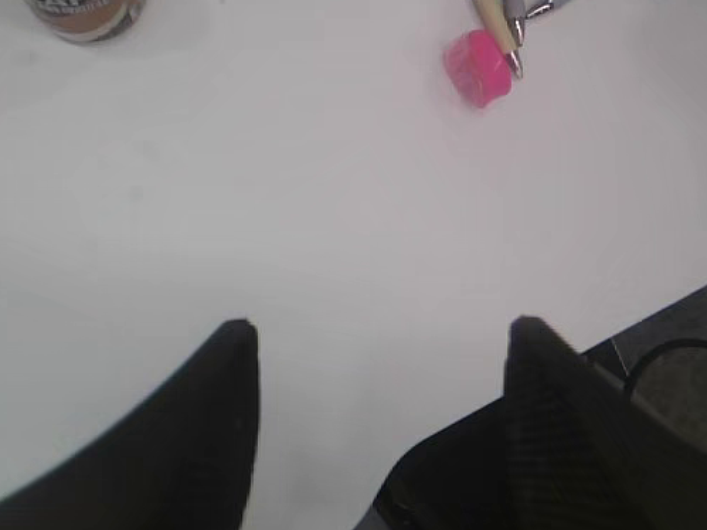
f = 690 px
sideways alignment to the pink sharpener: right 5 centimeters
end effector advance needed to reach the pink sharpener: 26 centimeters
